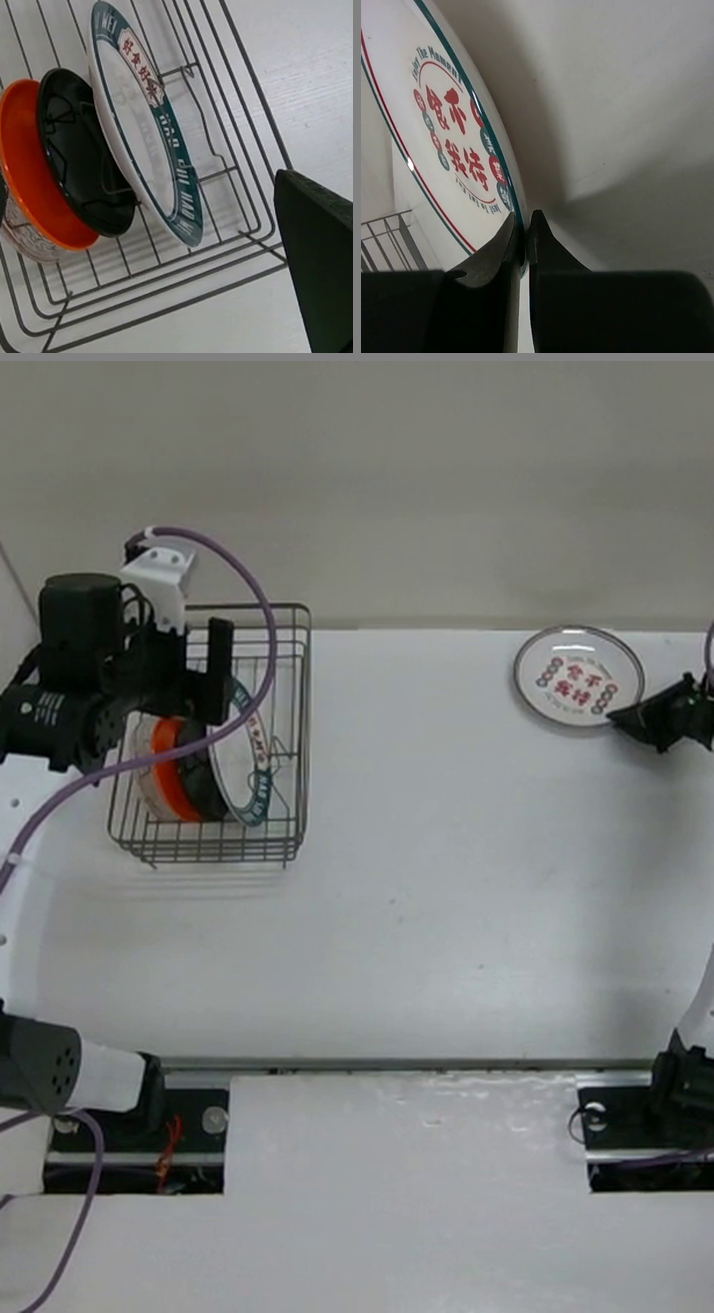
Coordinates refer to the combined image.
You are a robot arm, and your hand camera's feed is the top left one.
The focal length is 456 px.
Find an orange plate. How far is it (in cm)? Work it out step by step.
Pixel: (24, 177)
Edge pixels: (6, 89), (68, 250)
Size in the image = √((68 − 6)² + (250 − 89)²) = 173 px
True size ≈ 13.1 cm
Depth = focal length × true size / size in the image = 456 × 13.1 / 173 = 34.5 cm
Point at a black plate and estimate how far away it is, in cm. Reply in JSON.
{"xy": [83, 153], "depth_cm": 36.5}
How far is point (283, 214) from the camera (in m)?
0.139
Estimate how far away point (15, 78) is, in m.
0.474
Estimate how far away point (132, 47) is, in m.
0.411
